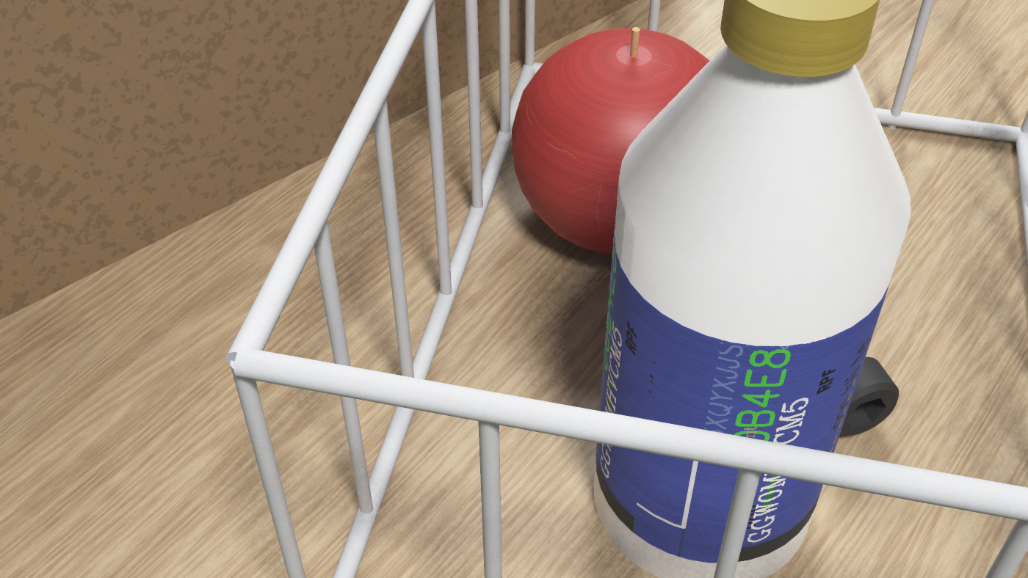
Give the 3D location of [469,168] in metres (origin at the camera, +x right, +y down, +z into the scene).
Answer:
(-0.018, -0.048, 0.471)

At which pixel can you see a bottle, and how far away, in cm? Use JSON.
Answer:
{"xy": [747, 279], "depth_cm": 25.2}

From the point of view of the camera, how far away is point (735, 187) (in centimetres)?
24.8

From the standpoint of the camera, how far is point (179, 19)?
1.293 feet

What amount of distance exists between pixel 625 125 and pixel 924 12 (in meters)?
0.143

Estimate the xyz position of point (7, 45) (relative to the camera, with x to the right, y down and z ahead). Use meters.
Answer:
(-0.153, -0.074, 0.359)

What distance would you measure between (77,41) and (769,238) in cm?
23.7

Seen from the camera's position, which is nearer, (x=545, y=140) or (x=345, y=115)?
(x=545, y=140)

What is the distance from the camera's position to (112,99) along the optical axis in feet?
1.295

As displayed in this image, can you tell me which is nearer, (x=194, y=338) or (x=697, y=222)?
(x=697, y=222)

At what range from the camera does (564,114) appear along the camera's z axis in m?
0.391

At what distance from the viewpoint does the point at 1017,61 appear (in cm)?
51.8

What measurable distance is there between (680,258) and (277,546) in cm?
16.6

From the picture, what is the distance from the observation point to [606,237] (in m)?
0.404

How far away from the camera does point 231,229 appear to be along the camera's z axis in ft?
1.467

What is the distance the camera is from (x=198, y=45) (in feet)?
1.328

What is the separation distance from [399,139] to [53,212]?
0.139 metres
